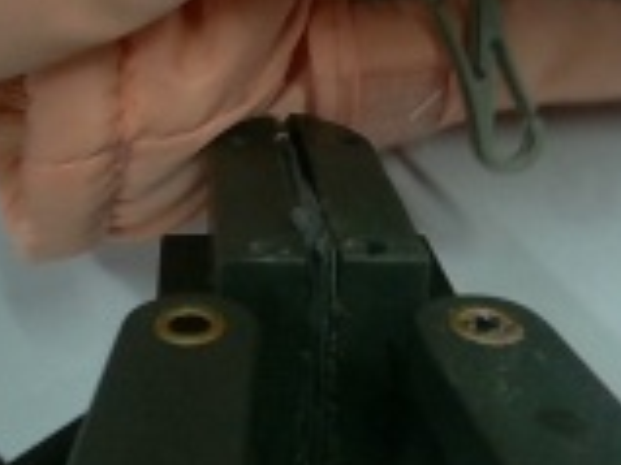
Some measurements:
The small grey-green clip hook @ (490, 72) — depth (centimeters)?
12.5 centimeters.
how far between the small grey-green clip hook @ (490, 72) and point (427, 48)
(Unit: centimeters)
1.0 centimeters.
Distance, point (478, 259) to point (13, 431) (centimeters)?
7.0 centimeters.
